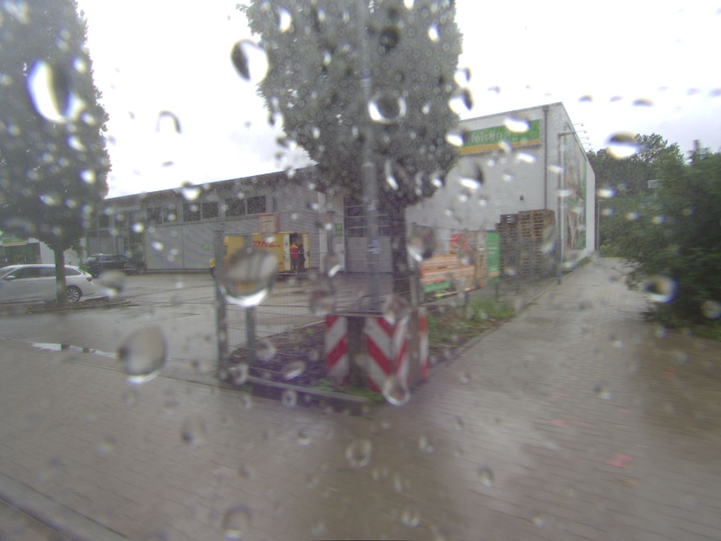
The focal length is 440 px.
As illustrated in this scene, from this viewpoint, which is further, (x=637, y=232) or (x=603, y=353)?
(x=637, y=232)

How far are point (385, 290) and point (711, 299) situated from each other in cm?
527

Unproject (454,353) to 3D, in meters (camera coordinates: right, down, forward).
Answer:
(1.27, 1.08, 5.93)

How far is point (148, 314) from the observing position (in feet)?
40.4

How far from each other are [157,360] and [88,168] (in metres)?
11.2

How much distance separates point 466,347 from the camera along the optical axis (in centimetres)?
624

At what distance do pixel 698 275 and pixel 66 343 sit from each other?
10827 mm

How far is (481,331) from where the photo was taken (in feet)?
23.9

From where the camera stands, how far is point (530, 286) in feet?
48.4

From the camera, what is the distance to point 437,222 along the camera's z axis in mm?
25472

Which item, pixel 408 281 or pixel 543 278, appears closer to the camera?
pixel 408 281

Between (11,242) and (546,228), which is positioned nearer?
(546,228)

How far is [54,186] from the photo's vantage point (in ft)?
45.2

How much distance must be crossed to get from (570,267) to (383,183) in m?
18.0

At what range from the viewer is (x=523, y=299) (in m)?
11.9

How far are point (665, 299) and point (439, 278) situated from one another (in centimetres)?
396

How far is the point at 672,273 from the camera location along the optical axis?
7.17m

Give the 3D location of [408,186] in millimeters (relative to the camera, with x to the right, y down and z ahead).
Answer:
(827, -1401, 7726)

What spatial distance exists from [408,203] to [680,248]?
455 cm

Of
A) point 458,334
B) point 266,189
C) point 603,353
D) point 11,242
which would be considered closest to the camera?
point 603,353

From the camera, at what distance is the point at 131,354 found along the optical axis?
692 centimetres

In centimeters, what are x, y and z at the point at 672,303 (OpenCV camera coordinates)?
(506, 52, 716)

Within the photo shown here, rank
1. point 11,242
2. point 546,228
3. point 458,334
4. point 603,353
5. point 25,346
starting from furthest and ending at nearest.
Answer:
1. point 11,242
2. point 546,228
3. point 25,346
4. point 458,334
5. point 603,353
